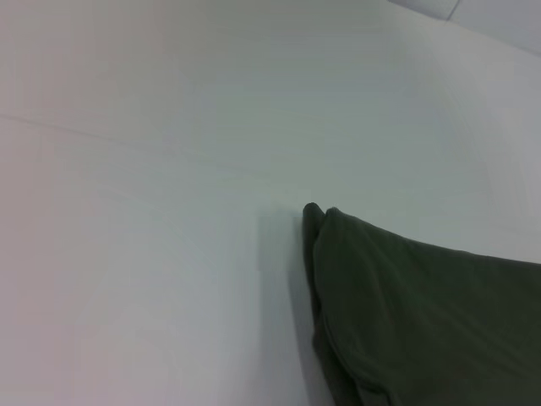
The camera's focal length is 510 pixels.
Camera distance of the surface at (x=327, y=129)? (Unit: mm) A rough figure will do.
459

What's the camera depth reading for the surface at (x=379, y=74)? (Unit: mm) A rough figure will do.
611

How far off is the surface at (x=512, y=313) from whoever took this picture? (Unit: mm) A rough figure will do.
356

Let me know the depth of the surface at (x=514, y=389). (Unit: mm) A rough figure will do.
302

